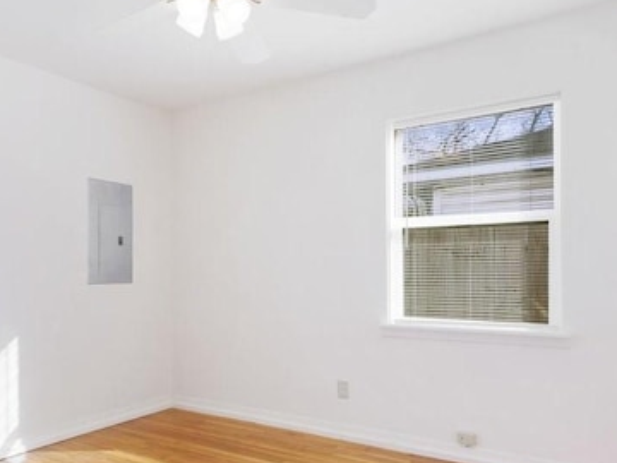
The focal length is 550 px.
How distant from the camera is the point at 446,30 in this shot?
345cm

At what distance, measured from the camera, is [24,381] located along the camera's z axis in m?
3.53

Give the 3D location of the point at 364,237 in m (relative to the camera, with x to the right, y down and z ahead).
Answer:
(0.38, 0.05, 3.90)

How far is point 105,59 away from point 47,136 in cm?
70

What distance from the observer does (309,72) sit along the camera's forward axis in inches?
161

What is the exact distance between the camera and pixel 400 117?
382cm

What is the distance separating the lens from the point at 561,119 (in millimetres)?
3307

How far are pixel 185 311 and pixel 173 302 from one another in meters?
0.16

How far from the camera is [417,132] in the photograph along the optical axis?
386 centimetres

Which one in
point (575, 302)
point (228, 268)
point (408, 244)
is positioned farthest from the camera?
point (228, 268)

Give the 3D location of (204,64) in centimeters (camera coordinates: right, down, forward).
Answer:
(-72, -115, 382)

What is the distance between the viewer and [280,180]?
4.29 meters

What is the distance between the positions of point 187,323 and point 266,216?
123cm

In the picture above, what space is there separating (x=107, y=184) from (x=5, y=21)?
1.46 m

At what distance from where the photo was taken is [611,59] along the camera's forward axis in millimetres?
3185

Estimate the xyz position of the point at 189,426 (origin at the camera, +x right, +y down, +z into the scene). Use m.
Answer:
(-0.93, 1.51, 4.12)

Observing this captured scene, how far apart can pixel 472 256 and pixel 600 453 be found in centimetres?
129

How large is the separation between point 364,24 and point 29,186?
2417 millimetres

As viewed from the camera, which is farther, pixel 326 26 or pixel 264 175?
pixel 264 175

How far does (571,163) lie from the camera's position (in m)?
3.25

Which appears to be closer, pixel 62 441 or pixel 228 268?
pixel 62 441

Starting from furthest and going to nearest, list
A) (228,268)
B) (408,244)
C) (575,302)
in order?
(228,268) > (408,244) > (575,302)
